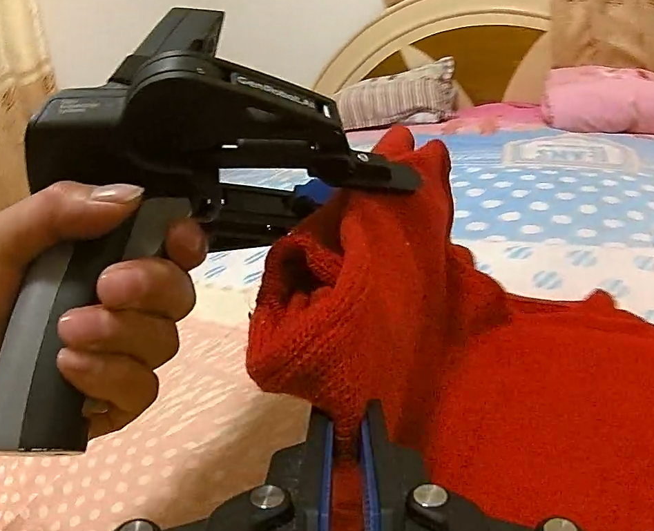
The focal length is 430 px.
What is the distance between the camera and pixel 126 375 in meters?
0.12

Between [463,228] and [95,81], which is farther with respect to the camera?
[95,81]

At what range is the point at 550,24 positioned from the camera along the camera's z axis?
1.22 m

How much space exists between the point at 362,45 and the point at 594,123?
3.555 ft

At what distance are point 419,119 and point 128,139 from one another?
1407 millimetres

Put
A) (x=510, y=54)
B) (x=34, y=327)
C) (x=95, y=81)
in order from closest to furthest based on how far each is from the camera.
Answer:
(x=34, y=327) → (x=510, y=54) → (x=95, y=81)

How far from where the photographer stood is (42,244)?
0.11m

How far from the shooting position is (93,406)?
0.368 ft

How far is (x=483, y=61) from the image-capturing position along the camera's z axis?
1436 mm

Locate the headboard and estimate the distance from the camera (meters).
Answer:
(474,34), 1.404 meters

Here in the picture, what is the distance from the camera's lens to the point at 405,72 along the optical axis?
5.287 feet

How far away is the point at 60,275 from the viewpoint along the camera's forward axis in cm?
11.3

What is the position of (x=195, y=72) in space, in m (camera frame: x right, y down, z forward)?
(-0.040, -0.059, 0.115)

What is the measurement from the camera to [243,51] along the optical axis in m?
2.03

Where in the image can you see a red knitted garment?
(577, 415)

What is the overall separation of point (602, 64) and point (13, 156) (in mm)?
2229

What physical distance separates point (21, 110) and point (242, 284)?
154.5 centimetres

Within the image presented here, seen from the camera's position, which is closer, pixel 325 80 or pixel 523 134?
pixel 523 134

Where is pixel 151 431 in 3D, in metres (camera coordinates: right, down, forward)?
(-0.131, 0.120, 0.277)
